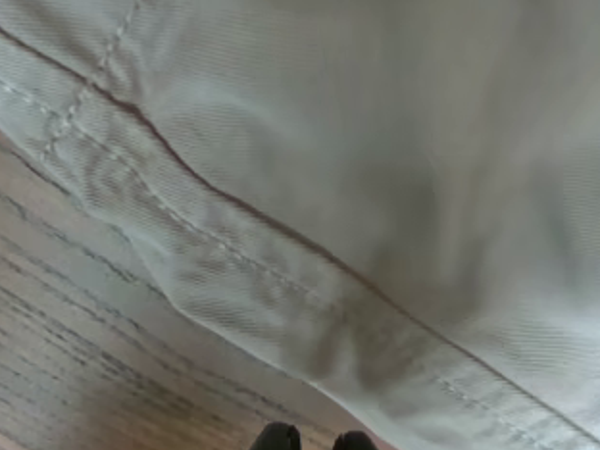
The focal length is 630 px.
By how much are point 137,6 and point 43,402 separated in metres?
0.090

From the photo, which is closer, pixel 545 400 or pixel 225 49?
pixel 225 49

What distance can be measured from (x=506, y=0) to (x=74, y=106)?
0.066m

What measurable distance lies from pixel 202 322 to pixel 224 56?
1.99 inches

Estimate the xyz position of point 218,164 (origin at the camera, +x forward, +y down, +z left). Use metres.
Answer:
(0.102, -0.010, 0.013)

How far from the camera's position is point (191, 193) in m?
0.104

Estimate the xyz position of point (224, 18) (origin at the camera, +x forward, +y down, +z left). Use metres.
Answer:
(0.089, -0.029, 0.011)

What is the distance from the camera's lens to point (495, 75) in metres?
0.088

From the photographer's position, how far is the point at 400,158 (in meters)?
0.097

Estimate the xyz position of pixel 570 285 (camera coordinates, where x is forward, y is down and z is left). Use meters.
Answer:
(0.102, 0.010, -0.045)

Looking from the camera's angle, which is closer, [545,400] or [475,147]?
[475,147]

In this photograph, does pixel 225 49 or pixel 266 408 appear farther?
pixel 266 408

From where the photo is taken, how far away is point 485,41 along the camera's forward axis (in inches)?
3.38

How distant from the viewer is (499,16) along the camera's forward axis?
3.31 inches

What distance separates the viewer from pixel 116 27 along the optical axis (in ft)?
0.302

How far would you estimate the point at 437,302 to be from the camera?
10.9cm

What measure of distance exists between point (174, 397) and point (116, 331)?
1.9 cm

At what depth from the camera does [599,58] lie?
85 mm

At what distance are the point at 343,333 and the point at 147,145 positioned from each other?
0.048m

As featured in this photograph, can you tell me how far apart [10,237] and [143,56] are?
45 millimetres

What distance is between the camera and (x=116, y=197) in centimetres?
10.6
